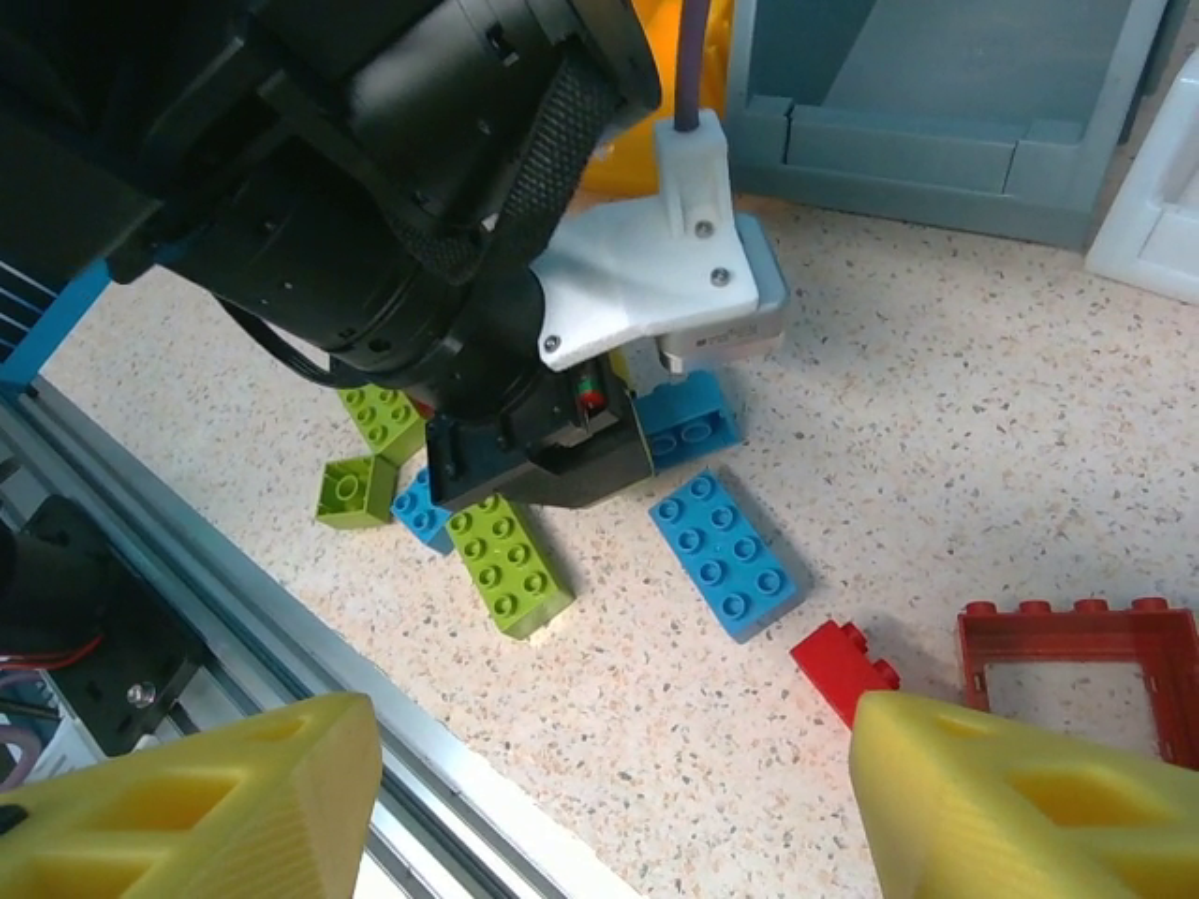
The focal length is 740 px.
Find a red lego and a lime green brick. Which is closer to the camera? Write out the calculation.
Red lego: pixel (830, 654), depth ≈ 24.9 cm
Lime green brick: pixel (518, 585), depth ≈ 31.6 cm
Depths: 24.9 < 31.6
Answer: red lego
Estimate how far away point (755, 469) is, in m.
0.319
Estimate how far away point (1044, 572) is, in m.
0.262
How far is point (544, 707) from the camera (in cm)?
31.0
